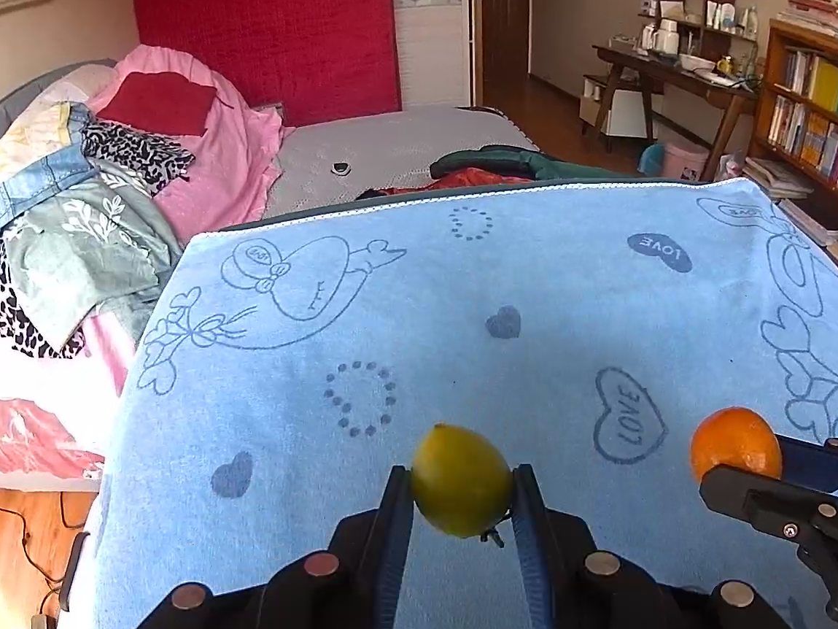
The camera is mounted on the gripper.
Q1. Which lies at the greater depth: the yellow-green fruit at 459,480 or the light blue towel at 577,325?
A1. The light blue towel sits farther back.

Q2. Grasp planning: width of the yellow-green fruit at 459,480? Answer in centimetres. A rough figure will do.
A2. I'd say 3 centimetres.

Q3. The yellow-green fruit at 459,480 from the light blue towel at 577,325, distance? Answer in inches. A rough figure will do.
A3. Close to 11 inches.

